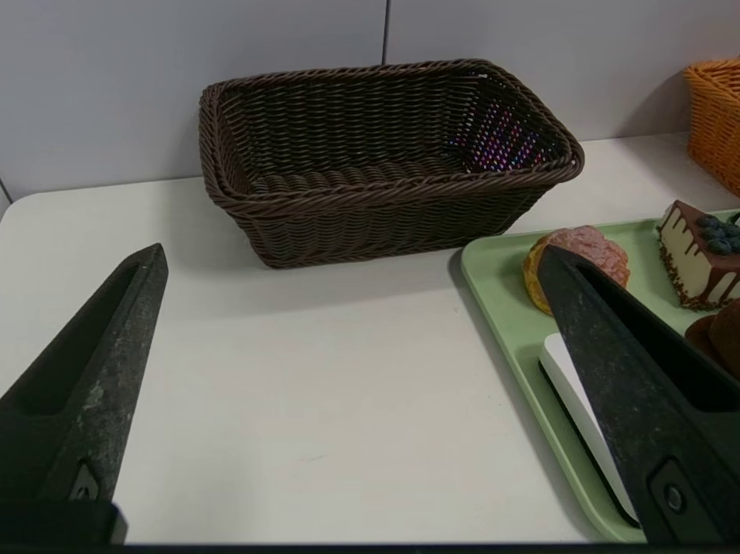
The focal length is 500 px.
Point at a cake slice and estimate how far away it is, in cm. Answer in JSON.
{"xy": [723, 263], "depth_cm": 36.6}
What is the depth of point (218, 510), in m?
0.297
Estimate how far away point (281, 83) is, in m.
0.475
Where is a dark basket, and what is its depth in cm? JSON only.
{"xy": [383, 161], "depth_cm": 53.7}
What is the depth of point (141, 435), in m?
0.332
